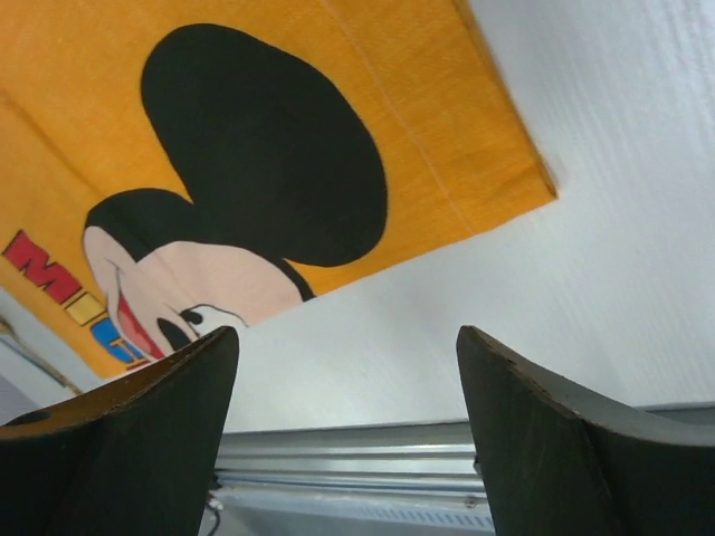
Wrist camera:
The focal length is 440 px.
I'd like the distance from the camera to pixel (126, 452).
Its depth is about 3 in.
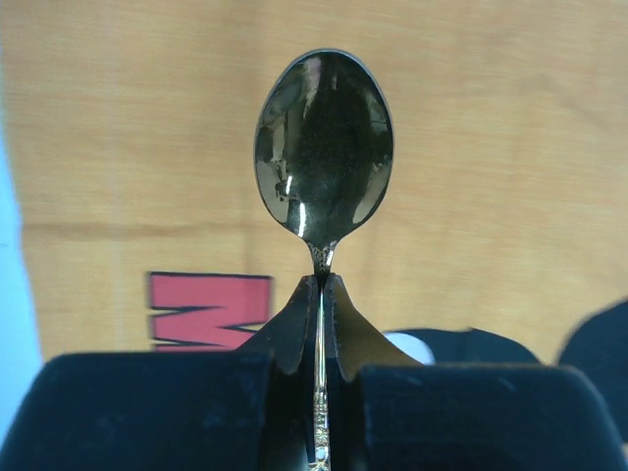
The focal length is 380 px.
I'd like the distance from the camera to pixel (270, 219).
Its depth is about 9 in.
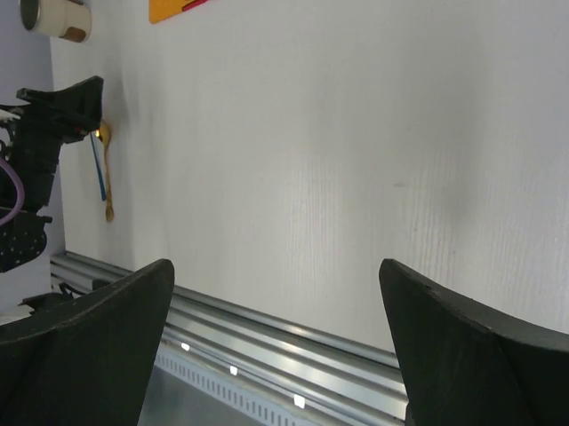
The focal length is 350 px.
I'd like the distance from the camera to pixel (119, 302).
Its depth is about 4 in.
